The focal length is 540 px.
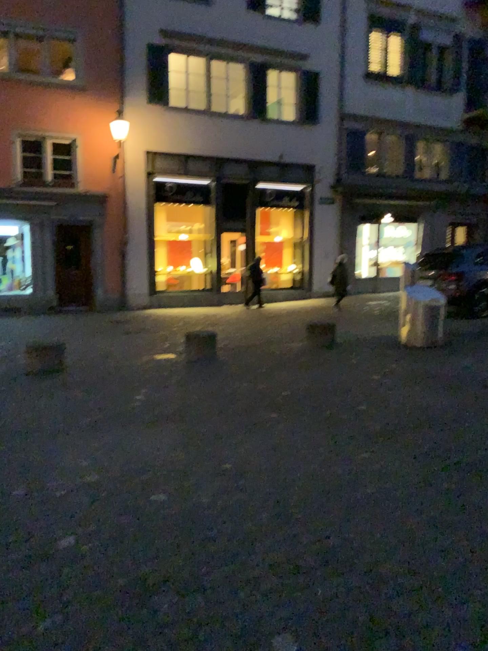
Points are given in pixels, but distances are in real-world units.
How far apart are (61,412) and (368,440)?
9.13 feet

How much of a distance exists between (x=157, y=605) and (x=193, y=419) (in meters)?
2.66

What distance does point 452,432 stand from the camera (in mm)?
4160

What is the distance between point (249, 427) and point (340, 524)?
1.81 meters

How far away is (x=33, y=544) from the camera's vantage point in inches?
102

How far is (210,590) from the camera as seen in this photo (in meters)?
2.18

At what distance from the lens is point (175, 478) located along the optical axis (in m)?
3.40

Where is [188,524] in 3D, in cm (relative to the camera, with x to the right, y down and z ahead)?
(-28, 106, 277)

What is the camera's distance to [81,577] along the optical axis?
7.56 ft

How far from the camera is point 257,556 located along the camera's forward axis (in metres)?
2.42

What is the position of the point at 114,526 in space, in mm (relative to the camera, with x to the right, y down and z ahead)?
(-660, 1067, 2762)

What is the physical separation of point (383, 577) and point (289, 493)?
36.6 inches

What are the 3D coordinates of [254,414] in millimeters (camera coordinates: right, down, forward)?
(101, 866, 4852)

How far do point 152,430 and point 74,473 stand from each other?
100 centimetres

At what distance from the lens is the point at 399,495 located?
10.0 ft

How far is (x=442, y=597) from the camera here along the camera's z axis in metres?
2.11

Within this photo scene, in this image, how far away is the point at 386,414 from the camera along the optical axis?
476cm
